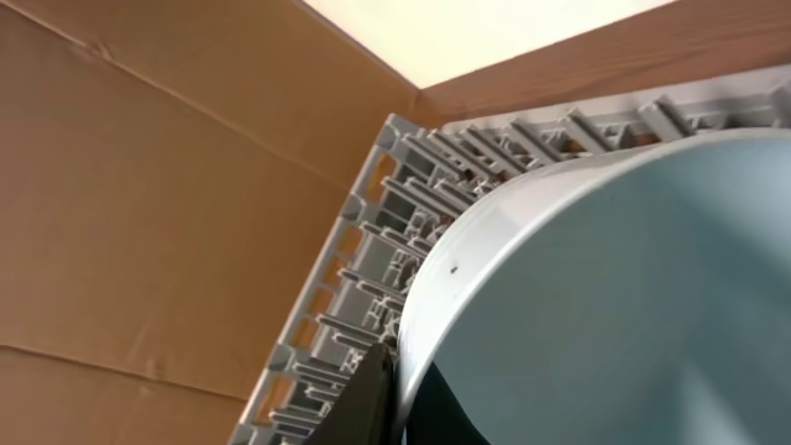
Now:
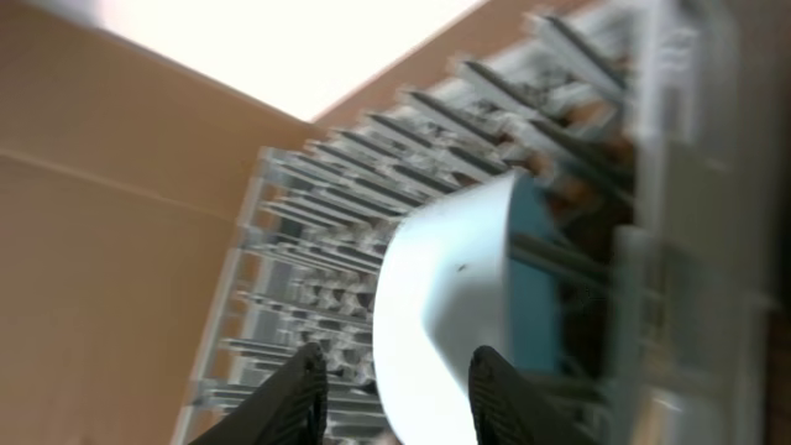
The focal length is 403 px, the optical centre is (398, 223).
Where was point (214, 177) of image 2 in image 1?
[320, 131]
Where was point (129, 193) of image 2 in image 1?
[236, 132]
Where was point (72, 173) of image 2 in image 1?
[188, 102]
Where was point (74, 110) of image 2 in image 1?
[201, 37]
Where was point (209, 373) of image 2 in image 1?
[290, 341]
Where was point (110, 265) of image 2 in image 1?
[207, 202]
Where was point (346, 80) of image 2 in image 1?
[488, 55]
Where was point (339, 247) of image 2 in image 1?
hidden
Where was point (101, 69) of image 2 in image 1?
out of view
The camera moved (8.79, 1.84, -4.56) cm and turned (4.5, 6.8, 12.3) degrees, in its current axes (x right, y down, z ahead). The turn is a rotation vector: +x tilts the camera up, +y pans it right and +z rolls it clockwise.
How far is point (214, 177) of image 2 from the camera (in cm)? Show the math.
In image 1: (320, 131)
Lens distortion: small
Without the rotation = (320, 131) rotated by (-4.5, -6.8, -12.3) degrees = (256, 185)
Shift in x = 256 - 214 = 42 px
Pixels from centre = 256 - 398 = -142 px
Depth = (focal length · move right - pixels from centre · move ahead) / shift = (403 · 8.79 - (-142) · (-4.56)) / 42 = (3542.37 - 647.52) / 42 = 2894.85 / 42 = 68.9 cm
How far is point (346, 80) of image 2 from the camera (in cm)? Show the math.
In image 1: (488, 55)
Lens distortion: small
Without the rotation = (488, 55) rotated by (-4.5, -6.8, -12.3) degrees = (405, 83)
Shift in x = 405 - 346 = 59 px
Pixels from centre = 405 - 398 = 7 px
Depth = (focal length · move right - pixels from centre · move ahead) / shift = (403 · 8.79 - 7 · (-4.56)) / 59 = (3542.37 - (-31.92)) / 59 = 3574.29 / 59 = 60.6 cm
